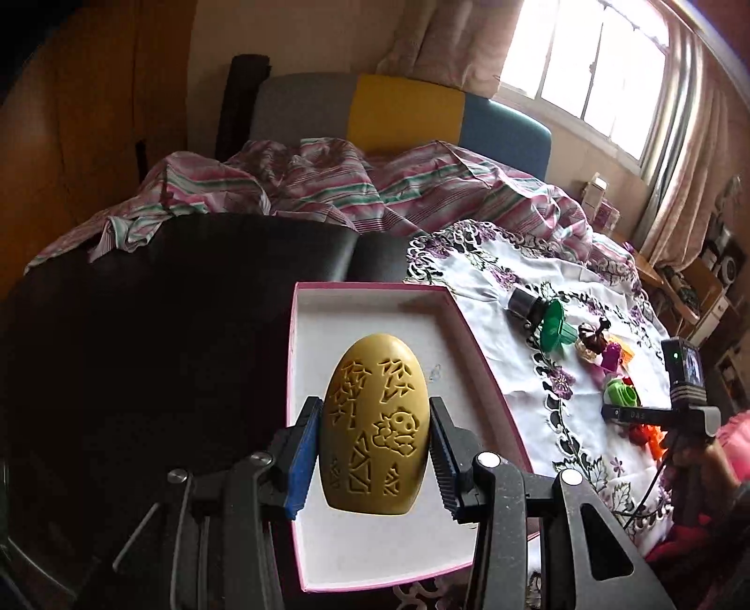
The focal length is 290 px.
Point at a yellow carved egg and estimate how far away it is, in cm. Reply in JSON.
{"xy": [375, 424], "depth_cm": 9.6}
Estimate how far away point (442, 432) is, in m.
0.091
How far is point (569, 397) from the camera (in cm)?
30.0
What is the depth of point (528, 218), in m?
0.571
